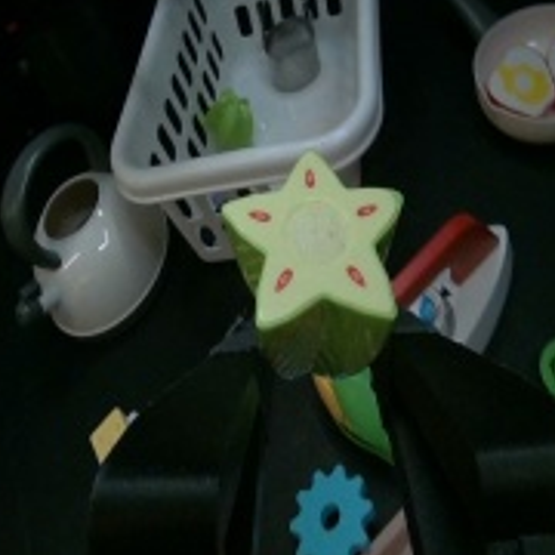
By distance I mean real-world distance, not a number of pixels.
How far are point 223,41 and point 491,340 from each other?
37.5 centimetres

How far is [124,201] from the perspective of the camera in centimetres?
41.9

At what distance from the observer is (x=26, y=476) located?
0.386 metres

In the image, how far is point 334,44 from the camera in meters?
0.526

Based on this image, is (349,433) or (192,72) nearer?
(349,433)

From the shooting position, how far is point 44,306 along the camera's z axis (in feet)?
1.313

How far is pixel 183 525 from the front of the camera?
0.071 metres

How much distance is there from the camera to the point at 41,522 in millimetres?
363

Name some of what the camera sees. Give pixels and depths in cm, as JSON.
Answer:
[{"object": "kettle", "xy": [75, 229], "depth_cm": 43.1}]

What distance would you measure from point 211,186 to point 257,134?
0.583 feet

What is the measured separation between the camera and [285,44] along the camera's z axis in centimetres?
49.2

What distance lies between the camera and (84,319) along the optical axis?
0.418 m

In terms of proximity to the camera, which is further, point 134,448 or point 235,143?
point 235,143

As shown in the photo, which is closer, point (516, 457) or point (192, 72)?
point (516, 457)

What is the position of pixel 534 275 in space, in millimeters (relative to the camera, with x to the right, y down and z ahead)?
(186, -1, 341)

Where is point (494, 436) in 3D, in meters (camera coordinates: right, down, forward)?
(0.034, 0.019, 0.075)

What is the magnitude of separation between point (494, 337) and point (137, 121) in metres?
0.293

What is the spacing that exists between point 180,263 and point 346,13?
27.1 cm
